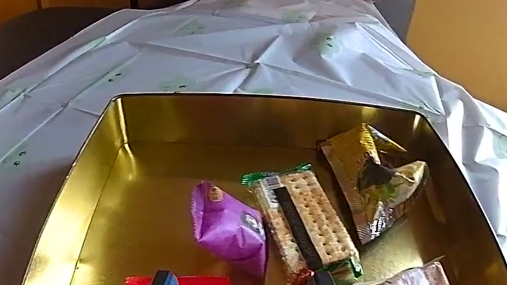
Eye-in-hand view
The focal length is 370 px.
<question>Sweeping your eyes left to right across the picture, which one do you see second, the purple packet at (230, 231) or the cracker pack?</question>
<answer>the cracker pack</answer>
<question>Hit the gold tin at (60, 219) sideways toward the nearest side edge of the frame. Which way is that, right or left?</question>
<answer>left</answer>
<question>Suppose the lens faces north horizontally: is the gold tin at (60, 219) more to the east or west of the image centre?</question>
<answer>west</answer>
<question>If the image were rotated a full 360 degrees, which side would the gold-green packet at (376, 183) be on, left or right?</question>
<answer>right</answer>
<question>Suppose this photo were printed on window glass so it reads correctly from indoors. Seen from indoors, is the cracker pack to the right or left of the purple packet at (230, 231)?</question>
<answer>right</answer>
